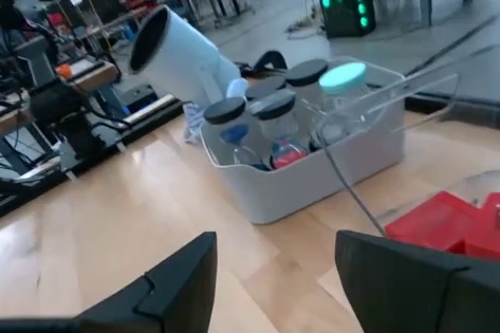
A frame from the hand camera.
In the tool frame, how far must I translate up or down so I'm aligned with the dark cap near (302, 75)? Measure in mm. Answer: In the gripper frame, the vertical correction needed to align with the dark cap near (302, 75) is 42 millimeters up.
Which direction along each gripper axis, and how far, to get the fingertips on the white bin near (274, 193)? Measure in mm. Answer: It's 14 millimeters right, 62 millimeters down and 208 millimeters forward in the gripper's frame.
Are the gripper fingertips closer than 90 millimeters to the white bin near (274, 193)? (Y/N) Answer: N.
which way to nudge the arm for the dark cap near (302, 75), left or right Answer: Looks like right.
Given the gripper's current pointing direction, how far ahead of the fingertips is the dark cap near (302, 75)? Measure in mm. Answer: Estimated 273 millimeters.
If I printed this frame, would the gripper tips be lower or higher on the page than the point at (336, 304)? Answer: In the frame, the gripper tips appear higher than the point at (336, 304).
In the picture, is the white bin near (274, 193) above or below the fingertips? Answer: In the picture, the white bin near (274, 193) is above the fingertips.
